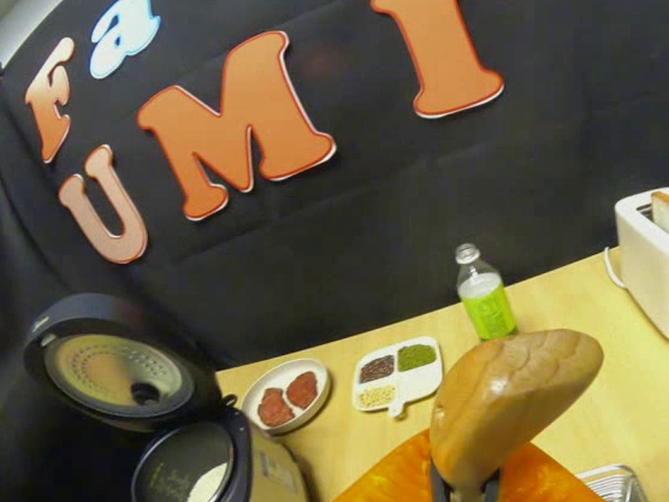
Q1. Next: depth of the point at 527,238 minus depth of the point at 542,322. Measure in centimeters. Just the number.
A1. 13.1

Q2. How far away from the viewer does the spoon at pixel 505,397 sit, in centimeters? Just the number.
A2. 7.2

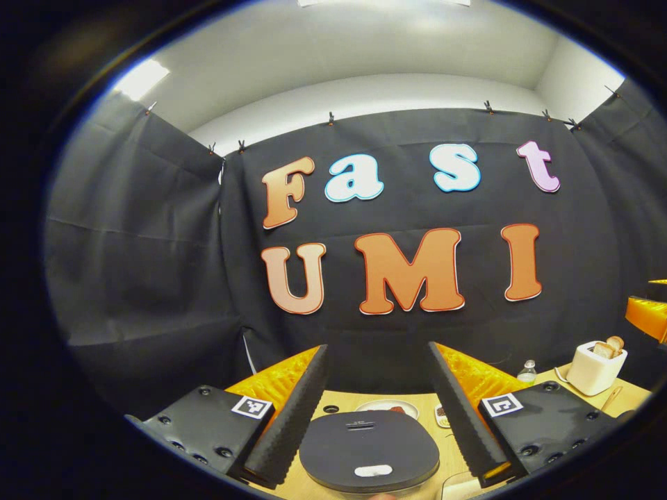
Q3. Next: depth of the point at 245,112 minus depth of the point at 275,158. Measure in centimeters. Just the number.
A3. 21.5

Q4. How far away from the viewer does the point at 549,271 sit, in centimeters? Just the number.
A4. 48.3

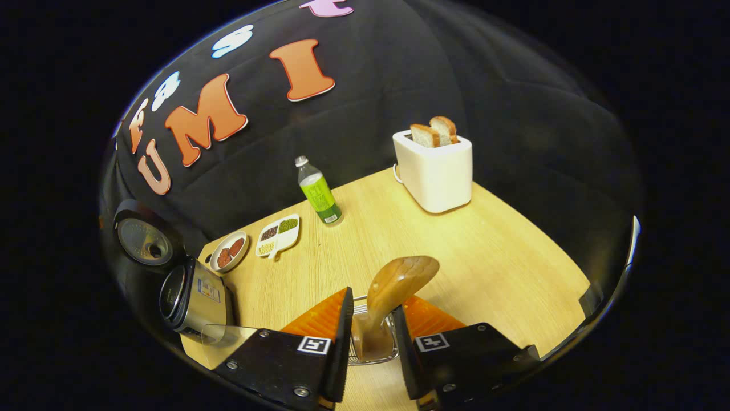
Q5. Next: depth of the small bowl at pixel 228,254 minus depth of the wooden table at pixel 485,257. Measure in centimeters. Just the number.
A5. 22.2

Q6. How far away from the viewer does the wooden spoon at pixel 399,279 sit, in centimeters? Just the number.
A6. 9.3

